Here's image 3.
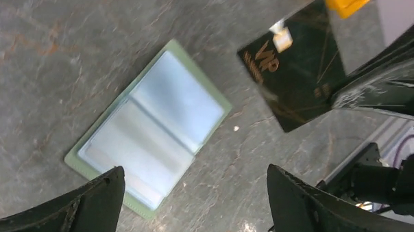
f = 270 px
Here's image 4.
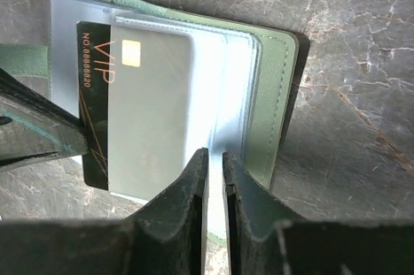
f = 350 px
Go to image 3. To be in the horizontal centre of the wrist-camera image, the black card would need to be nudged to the left.
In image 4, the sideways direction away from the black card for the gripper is right.
